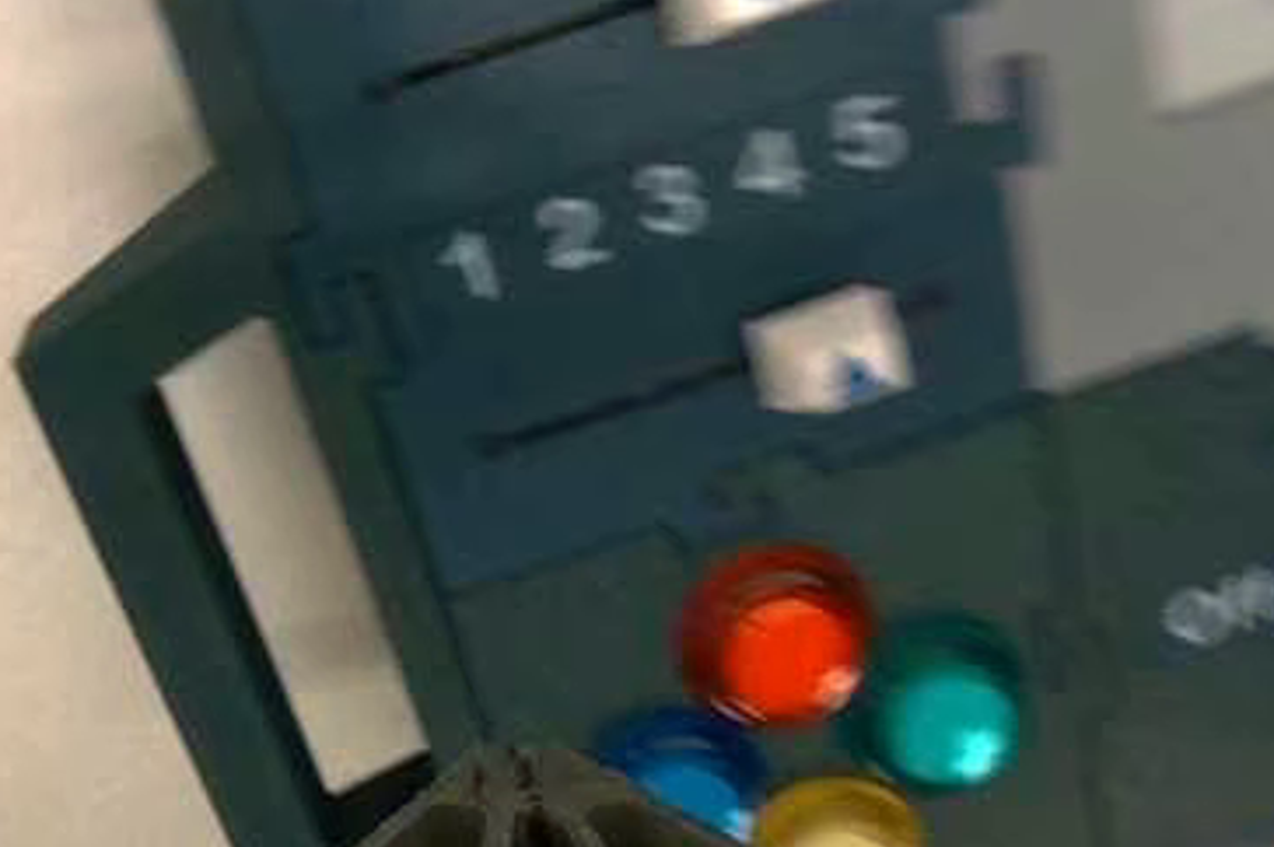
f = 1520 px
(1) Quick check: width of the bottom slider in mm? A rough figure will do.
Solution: 25
